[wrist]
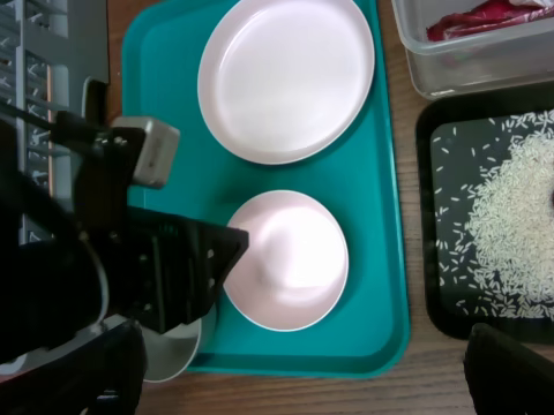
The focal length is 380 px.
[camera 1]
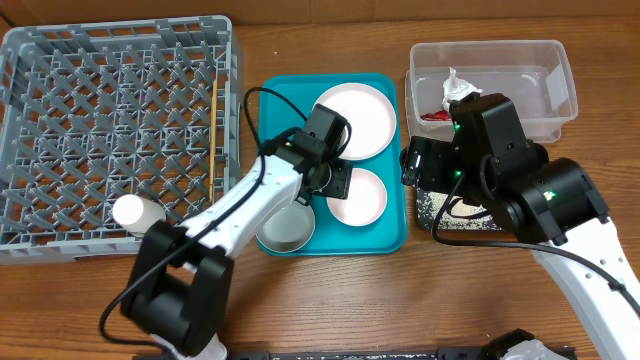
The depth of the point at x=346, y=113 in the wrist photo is 346 millimeters.
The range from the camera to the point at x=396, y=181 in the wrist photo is 324 millimeters.
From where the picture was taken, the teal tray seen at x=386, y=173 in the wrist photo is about 334 millimeters away.
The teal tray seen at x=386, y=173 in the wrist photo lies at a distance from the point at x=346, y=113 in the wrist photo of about 67 millimeters.
